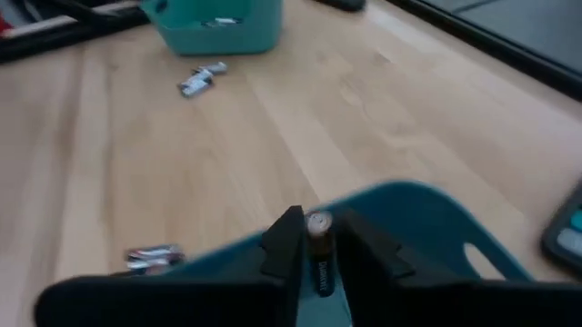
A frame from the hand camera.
- What's the straight-line gap from fingertip to the metal end cap at (317, 221) in cm? Answer in JSON.
- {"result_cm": 1.4}
